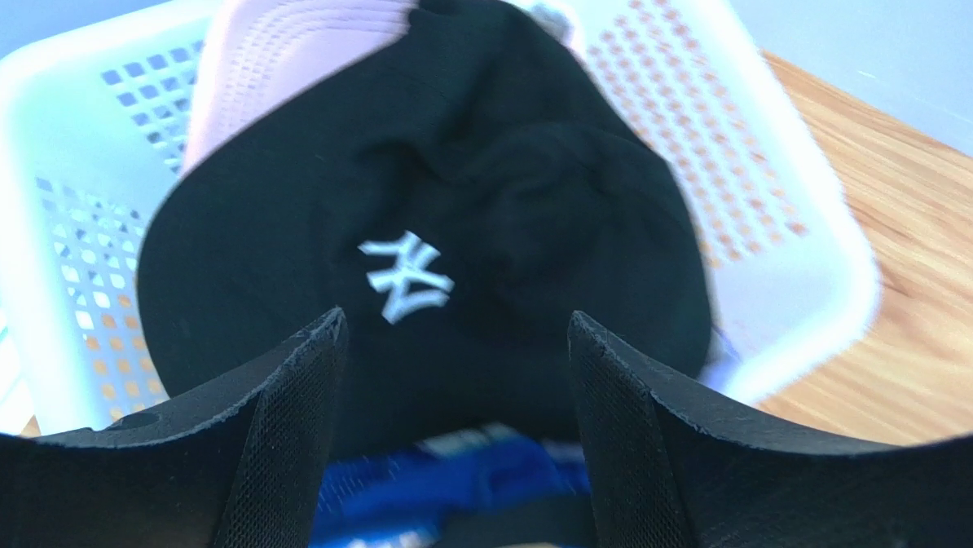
Query: lateral offset of the white NY logo located at (x=404, y=277) from the end effector's fingertips. Roughly is fine.
Result: For the white NY logo located at (x=404, y=277): 2cm left.
Query: How far should I advance the hand so its fingertips are level with the white basket located at (x=787, y=242)? Roughly is fine.
Result: The white basket located at (x=787, y=242): 11cm.
Query: How far are the tips of the gripper jaws from the royal blue hat located at (x=456, y=475)? Roughly is fine.
Result: It's 9cm.
Query: The gripper must shift which way to line up with the white basket located at (x=787, y=242), left or right?
Result: My answer: right.
Query: The white NY logo located at (x=404, y=277) is how far from the camera? Roughly is fine.
Result: Looks like 20cm.
Query: remaining gripper advance to the light pink hat located at (x=285, y=34)? Roughly is fine.
Result: 14cm along the approach axis.
Query: How far is the light pink hat located at (x=285, y=34) laterally from where the fingertips are? Roughly is fine.
Result: Close to 8cm left.
